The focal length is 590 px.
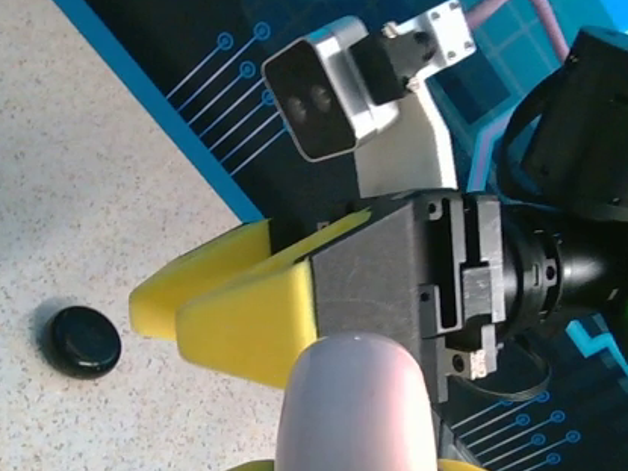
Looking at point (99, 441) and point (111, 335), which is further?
point (111, 335)

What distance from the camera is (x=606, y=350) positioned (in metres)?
0.663

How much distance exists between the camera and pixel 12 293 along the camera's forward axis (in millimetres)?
372

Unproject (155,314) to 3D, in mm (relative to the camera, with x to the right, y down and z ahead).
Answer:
(-57, 28, 213)

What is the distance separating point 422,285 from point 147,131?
19.25 inches

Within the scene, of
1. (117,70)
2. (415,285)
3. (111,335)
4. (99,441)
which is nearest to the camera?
(415,285)

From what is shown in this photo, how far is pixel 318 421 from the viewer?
68mm

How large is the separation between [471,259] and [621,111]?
8.3 cm

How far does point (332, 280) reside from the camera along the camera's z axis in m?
0.148

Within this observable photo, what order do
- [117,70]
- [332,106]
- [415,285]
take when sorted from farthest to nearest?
[117,70] > [332,106] > [415,285]

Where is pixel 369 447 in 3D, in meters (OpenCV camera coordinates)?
(0.006, 0.024, 0.064)

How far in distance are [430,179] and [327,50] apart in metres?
0.056

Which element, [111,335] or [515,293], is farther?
[111,335]

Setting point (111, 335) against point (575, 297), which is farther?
point (111, 335)

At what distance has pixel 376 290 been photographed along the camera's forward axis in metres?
0.154

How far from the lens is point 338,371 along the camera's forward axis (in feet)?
0.238

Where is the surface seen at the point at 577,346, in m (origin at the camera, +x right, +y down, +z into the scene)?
(0.311, 0.130, 0.670)

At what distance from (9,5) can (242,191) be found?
11.28 inches

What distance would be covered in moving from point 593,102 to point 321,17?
1.480 ft

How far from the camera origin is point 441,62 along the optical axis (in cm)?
20.6

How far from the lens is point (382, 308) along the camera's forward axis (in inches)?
6.10

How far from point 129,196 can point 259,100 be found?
209mm

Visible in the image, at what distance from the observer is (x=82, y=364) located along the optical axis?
0.360 metres
